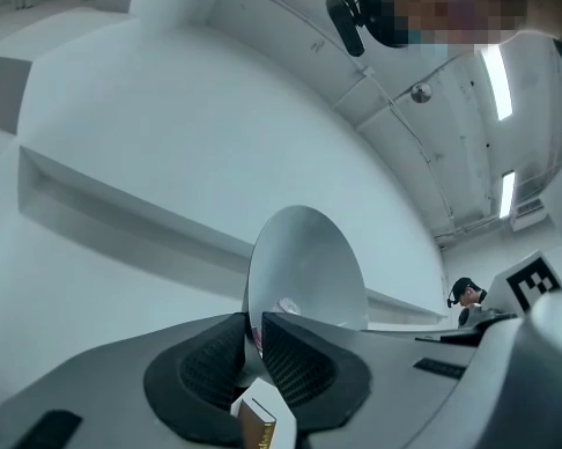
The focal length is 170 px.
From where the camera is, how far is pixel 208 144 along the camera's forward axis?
513 mm

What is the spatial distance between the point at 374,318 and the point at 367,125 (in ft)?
5.845

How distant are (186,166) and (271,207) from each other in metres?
0.297

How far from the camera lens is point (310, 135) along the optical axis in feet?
3.222

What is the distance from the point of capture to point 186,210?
401 mm

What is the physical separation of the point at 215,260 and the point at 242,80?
0.957 meters

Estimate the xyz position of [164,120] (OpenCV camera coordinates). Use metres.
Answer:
(-0.359, -0.339, 0.435)

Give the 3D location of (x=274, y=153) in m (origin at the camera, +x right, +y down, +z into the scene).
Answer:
(-0.021, -0.299, 0.707)

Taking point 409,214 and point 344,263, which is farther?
point 409,214

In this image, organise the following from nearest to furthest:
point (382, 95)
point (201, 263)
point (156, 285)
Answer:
point (156, 285) → point (201, 263) → point (382, 95)

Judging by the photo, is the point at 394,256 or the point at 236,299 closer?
the point at 236,299

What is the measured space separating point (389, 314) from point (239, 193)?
145.5cm

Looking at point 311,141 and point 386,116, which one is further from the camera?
point 386,116

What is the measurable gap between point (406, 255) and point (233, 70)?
188.8 cm

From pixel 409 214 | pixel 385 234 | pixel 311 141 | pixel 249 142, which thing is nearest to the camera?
pixel 249 142

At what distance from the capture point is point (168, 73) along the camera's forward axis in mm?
502

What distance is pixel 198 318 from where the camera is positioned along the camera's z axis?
45.8 cm

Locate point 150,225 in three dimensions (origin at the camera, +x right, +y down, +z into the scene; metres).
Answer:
(-0.407, 0.000, 0.458)

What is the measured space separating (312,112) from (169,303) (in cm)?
140.4

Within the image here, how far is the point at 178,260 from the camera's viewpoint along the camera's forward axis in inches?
18.99

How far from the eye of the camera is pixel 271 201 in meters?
0.594

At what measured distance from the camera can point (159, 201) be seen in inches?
14.23

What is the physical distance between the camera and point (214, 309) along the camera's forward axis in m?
0.499
